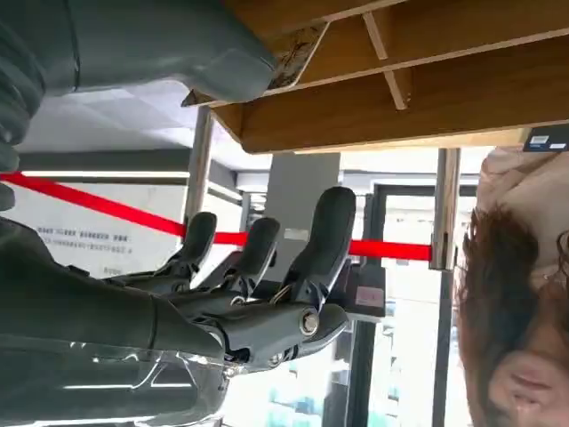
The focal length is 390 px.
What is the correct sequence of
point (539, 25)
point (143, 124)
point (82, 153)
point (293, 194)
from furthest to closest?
1. point (82, 153)
2. point (143, 124)
3. point (293, 194)
4. point (539, 25)

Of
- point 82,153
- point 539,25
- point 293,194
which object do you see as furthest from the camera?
point 82,153

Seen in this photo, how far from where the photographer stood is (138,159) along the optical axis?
3.530 metres

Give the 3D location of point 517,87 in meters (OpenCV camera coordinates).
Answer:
(0.100, -0.054, 0.167)

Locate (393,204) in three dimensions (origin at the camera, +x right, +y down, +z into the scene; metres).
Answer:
(0.960, -0.082, 3.427)

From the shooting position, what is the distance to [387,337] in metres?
3.196

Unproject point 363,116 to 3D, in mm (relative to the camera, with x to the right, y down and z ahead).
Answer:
(41, -51, 204)

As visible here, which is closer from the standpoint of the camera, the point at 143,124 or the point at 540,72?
the point at 540,72

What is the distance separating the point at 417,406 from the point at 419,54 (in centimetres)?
336.8

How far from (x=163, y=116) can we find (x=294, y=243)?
197.1 cm

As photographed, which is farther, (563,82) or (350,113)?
(350,113)

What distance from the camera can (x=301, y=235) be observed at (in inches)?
41.46

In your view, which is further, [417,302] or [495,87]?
[417,302]

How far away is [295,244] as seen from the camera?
3.448 ft

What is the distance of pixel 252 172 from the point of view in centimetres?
371.5

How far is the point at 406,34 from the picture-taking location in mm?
155

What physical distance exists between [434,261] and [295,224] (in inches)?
15.07

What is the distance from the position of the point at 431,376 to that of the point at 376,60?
10.942 feet

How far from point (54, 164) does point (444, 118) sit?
4.370 metres

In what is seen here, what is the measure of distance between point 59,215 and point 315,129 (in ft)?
12.997

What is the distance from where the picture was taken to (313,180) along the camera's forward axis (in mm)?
1088

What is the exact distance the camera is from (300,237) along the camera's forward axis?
1052 mm

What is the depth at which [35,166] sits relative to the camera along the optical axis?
152.23 inches
